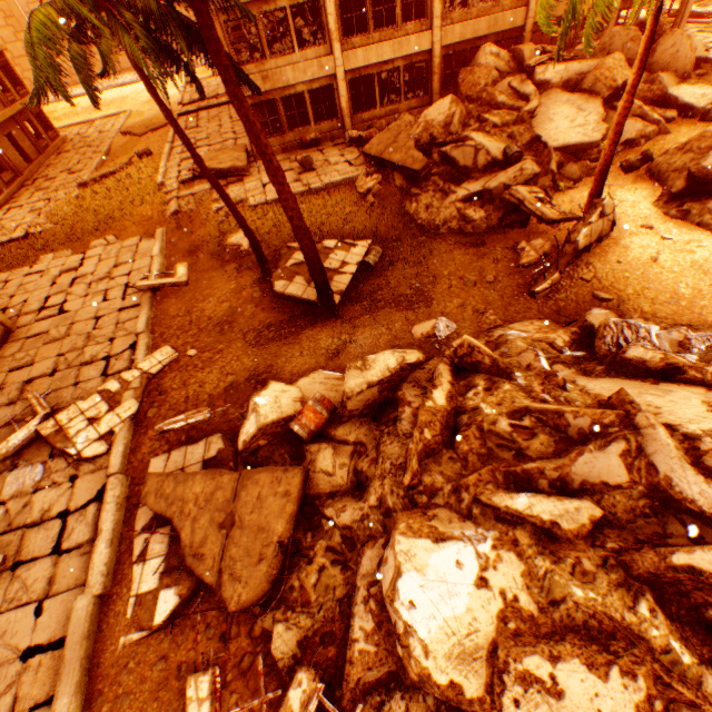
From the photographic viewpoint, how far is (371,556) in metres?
5.51

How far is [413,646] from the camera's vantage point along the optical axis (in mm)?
4238

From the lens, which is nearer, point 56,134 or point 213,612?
point 213,612

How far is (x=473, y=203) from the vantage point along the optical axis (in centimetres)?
1256

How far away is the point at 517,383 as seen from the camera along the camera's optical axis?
659cm

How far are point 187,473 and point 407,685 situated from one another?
5.08 meters

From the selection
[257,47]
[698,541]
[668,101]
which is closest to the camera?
[698,541]

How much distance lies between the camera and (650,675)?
12.6 feet

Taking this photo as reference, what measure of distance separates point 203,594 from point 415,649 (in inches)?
143

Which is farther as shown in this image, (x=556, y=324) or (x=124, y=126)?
(x=124, y=126)

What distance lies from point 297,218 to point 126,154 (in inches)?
1016

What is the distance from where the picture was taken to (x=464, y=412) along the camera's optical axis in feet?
20.5

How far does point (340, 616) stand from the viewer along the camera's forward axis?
5.47 m

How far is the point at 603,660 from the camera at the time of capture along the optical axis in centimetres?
395

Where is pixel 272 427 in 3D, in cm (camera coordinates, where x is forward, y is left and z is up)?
(700, 165, -141)

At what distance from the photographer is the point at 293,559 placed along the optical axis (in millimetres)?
6098

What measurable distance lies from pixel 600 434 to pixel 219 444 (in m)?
6.96

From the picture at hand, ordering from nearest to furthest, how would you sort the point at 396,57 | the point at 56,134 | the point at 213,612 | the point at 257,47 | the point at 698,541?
the point at 698,541
the point at 213,612
the point at 396,57
the point at 257,47
the point at 56,134

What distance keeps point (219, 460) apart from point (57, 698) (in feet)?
13.5

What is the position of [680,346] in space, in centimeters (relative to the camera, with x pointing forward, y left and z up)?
(728, -663, 19)

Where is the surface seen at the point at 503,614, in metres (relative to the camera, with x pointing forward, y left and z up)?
(4.32, -1.79, -3.14)

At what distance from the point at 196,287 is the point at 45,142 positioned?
2854cm

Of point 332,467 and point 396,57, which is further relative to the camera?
point 396,57
